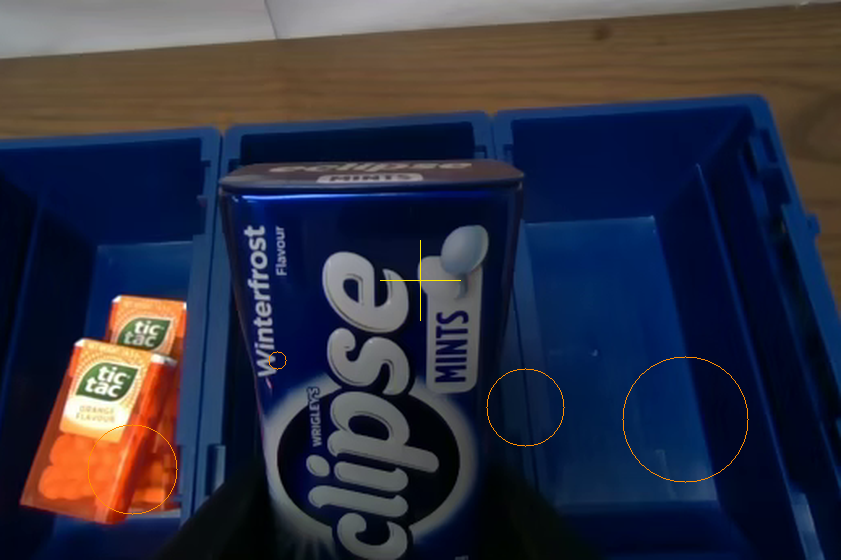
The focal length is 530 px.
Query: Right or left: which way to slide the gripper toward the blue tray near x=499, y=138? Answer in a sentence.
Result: The side of the gripper that the blue tray near x=499, y=138 is on is the right.
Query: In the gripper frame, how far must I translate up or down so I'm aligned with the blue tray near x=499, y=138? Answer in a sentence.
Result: In the wrist camera image, the vertical offset of the blue tray near x=499, y=138 from the gripper's pointing line is 3.4 cm up.
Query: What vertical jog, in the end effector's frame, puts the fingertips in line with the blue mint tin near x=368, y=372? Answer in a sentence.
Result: Measured in the wrist cam image, the blue mint tin near x=368, y=372's vertical distance from the end effector's aim line is 3.2 cm up.
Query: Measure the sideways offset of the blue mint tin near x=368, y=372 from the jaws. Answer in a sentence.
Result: The lateral offset of the blue mint tin near x=368, y=372 from the gripper fingertips is 0.3 cm left.
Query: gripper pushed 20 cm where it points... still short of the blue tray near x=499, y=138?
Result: No.
